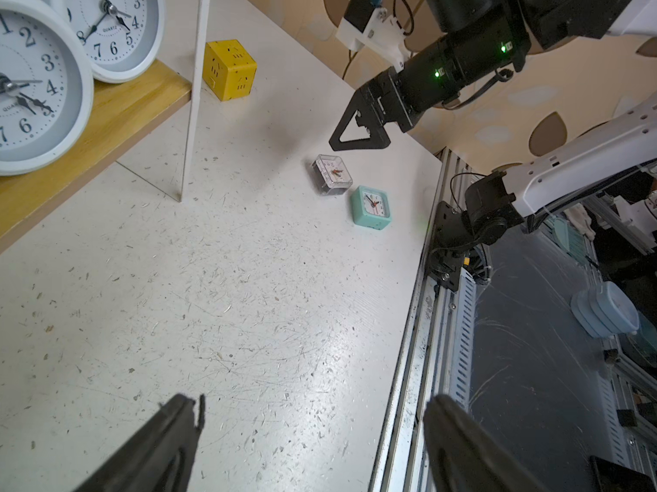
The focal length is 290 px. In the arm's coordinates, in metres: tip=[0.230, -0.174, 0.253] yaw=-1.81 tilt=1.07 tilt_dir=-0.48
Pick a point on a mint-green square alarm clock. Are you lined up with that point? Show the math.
Mint-green square alarm clock: pixel (370, 201)
Going straight down, the gripper lands at: (213, 427)
Error right in the picture ≈ 0.200 m
Error up in the picture ≈ 0.311 m
Picture right, in the arm's axes = (cos(yaw), sin(yaw)) = (cos(-1.81), sin(-1.81)) = (-0.237, -0.972)
Picture up, in the arm's axes = (-sin(yaw), cos(yaw)) = (0.972, -0.237)
Move = error right * picture right + error up * picture up = 0.200 * (-0.237, -0.972) + 0.311 * (0.972, -0.237) = (0.255, -0.268) m
Target = tip + move = (0.230, -0.174) + (0.255, -0.268) = (0.485, -0.442) m
Length of the move = sqrt(0.255^2 + (-0.268)^2) = 0.370 m
Lined up (within 0.02 m)? 0.370 >= 0.02, so no
